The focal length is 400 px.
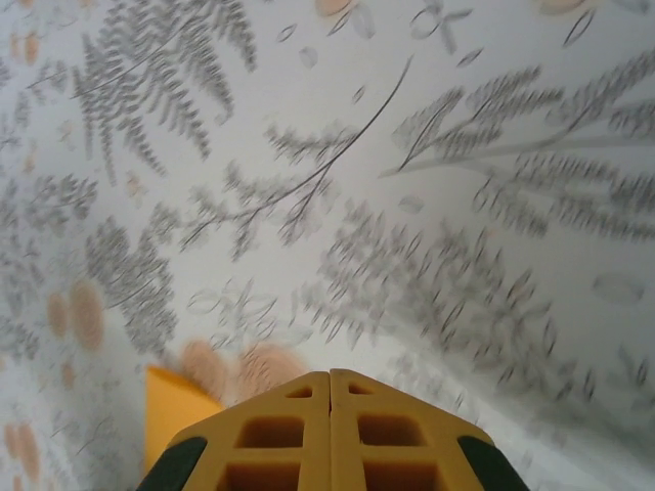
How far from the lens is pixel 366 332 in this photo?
115 millimetres

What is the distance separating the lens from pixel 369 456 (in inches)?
2.33

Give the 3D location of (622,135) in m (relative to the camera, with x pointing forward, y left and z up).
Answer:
(0.077, -0.057, 0.021)

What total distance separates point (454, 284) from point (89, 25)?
0.211 metres

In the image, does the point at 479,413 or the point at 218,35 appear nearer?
the point at 479,413

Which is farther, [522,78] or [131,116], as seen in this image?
[131,116]

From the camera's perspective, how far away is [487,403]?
97 millimetres

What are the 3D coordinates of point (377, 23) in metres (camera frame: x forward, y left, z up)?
(0.105, -0.013, 0.058)

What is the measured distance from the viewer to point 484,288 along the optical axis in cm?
9.5

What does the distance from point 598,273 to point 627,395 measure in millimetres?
25

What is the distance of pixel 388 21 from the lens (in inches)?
4.07

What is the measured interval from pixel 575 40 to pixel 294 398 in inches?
3.55

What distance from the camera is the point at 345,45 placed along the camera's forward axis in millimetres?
111

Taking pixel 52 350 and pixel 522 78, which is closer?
pixel 522 78

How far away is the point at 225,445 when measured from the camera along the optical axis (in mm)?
62

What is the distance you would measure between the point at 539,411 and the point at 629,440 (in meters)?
0.016

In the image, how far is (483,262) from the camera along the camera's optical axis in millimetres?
94

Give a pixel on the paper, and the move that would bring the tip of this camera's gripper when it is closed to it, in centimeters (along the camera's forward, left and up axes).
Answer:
(168,405), offset (8.2, 7.1, -3.6)
